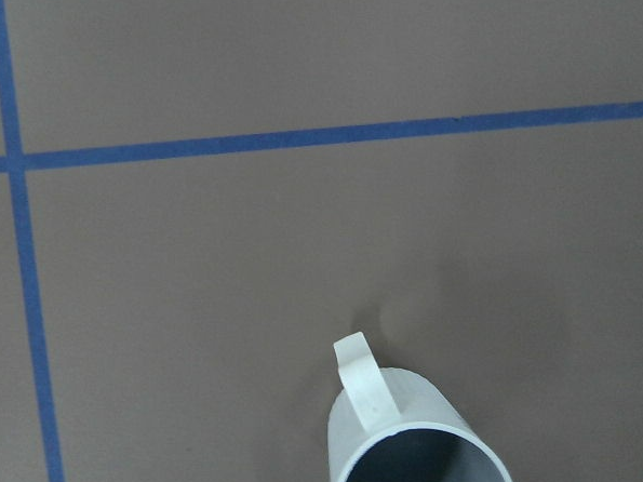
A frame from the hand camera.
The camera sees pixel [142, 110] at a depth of 0.303 m.
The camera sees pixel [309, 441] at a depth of 0.312 m.
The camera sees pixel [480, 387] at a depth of 0.313 m.
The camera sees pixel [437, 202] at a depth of 0.309 m.
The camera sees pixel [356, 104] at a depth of 0.305 m.
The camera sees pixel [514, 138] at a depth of 0.308 m.
